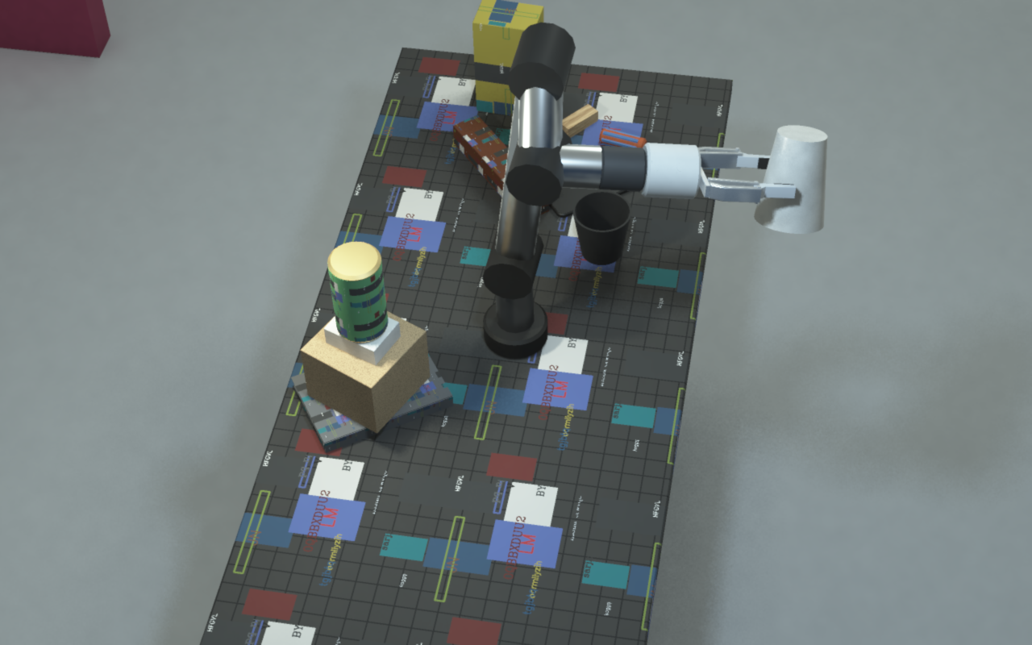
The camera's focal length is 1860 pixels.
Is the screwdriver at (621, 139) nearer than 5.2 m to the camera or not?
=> Yes
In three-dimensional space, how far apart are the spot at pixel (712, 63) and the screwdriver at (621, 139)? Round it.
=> 1.2 m
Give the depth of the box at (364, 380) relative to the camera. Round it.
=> 2.3 m
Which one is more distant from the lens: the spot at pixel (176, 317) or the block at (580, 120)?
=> The spot at pixel (176, 317)
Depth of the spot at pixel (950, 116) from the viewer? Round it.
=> 3.7 m
